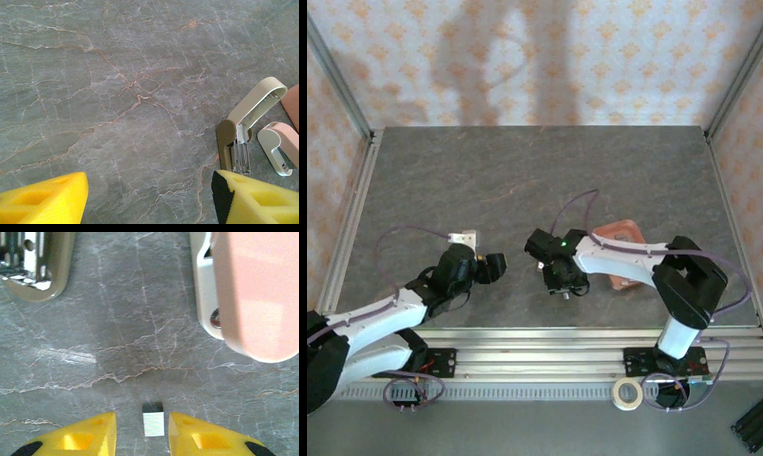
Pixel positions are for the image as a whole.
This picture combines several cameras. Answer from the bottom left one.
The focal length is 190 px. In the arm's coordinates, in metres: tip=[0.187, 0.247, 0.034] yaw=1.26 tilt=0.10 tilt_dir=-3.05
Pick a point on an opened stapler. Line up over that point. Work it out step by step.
Opened stapler: pixel (32, 269)
Spot straight below the gripper: (145, 396)
Offset right in the picture ≈ -0.042 m
Offset up in the picture ≈ 0.068 m
Picture right, in the arm's axes = (cos(yaw), sin(yaw)) = (cos(1.26), sin(1.26)) = (0.306, 0.952)
Picture up, in the arm's axes = (-sin(yaw), cos(yaw)) = (-0.952, 0.306)
Move = offset right × picture right + offset up × picture up = -0.042 × (0.306, 0.952) + 0.068 × (-0.952, 0.306) = (-0.078, -0.019) m
Target = tip + move = (0.187, 0.247) + (-0.078, -0.019) = (0.109, 0.228) m
Length of the move = √((-0.078)² + (-0.019)²) = 0.080 m
Already lined up (within 0.02 m)? 0.080 ≥ 0.02, so no
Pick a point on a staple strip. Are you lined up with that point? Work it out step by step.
Staple strip: pixel (154, 424)
Spot straight below the gripper: (145, 396)
Offset right in the picture ≈ 0.006 m
Offset up in the picture ≈ -0.017 m
Picture right, in the arm's axes = (cos(yaw), sin(yaw)) = (cos(1.26), sin(1.26)) = (0.306, 0.952)
Picture up, in the arm's axes = (-sin(yaw), cos(yaw)) = (-0.952, 0.306)
Move = offset right × picture right + offset up × picture up = 0.006 × (0.306, 0.952) + (-0.017) × (-0.952, 0.306) = (0.018, 0.001) m
Target = tip + move = (0.187, 0.247) + (0.018, 0.001) = (0.205, 0.248) m
Length of the move = √(0.018² + 0.001²) = 0.018 m
Lined up (within 0.02 m)? 0.018 < 0.02, so yes
